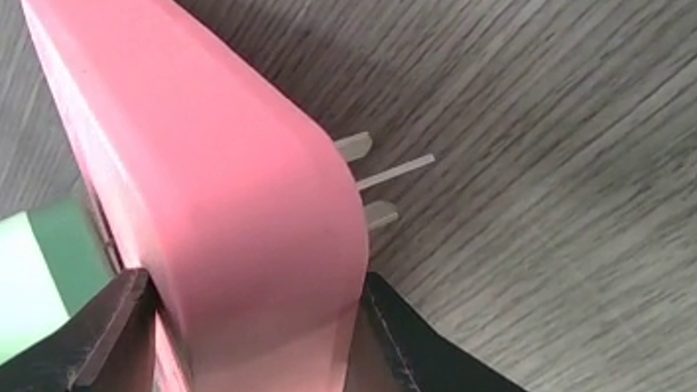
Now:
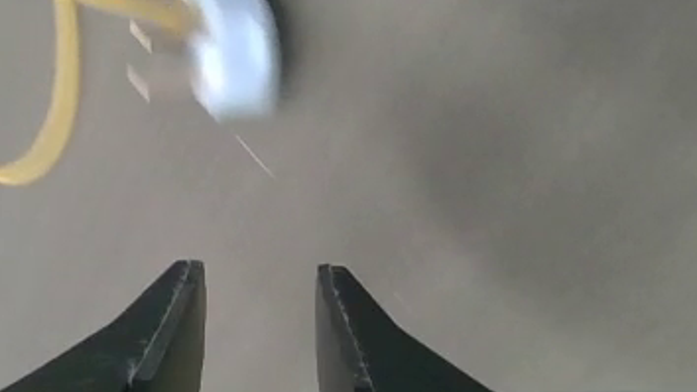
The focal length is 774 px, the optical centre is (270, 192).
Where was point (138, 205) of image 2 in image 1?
out of view
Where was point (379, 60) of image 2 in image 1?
out of view
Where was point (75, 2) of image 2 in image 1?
out of view
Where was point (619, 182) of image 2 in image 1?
out of view
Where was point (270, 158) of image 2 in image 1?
out of view
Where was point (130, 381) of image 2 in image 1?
on the gripper
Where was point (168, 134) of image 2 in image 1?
out of view
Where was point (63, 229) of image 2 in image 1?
out of view
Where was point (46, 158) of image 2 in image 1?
out of view
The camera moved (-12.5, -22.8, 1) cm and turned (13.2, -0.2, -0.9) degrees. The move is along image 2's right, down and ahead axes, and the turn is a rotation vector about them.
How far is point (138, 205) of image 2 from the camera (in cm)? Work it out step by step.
Same point in image 1: out of view, so can't triangulate
Depth by eye ≈ 29.5 cm
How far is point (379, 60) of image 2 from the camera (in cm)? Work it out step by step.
Same point in image 1: out of view, so can't triangulate
Depth by eye ≈ 21.9 cm
